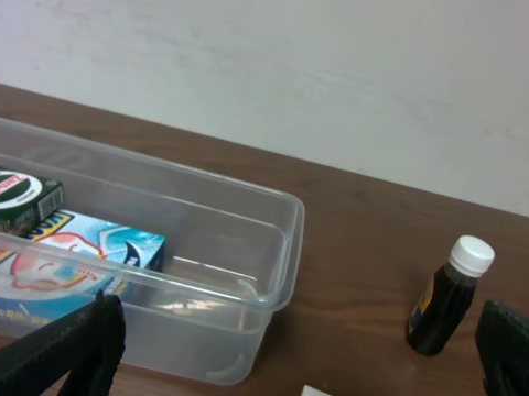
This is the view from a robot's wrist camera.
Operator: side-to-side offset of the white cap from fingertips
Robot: About 13.3 cm right, I think.
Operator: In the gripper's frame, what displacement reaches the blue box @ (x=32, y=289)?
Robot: In the gripper frame, the offset from the fingertips to the blue box @ (x=32, y=289) is 15.8 cm left, 6.6 cm down and 9.4 cm forward.
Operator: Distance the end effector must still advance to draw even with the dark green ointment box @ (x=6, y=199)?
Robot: Approx. 17.3 cm.
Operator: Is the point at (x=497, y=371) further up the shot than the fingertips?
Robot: No.
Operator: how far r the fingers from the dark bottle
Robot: Around 24.2 cm to the dark bottle.
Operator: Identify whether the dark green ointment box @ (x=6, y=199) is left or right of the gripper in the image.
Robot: It's left for the dark green ointment box @ (x=6, y=199).
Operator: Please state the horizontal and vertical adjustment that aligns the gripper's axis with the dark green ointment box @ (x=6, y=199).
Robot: Aligning the claw with the dark green ointment box @ (x=6, y=199) in the gripper's frame takes 22.7 cm left and 4.4 cm down.
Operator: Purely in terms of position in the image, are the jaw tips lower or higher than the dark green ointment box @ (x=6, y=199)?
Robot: The jaw tips are lower in the image.
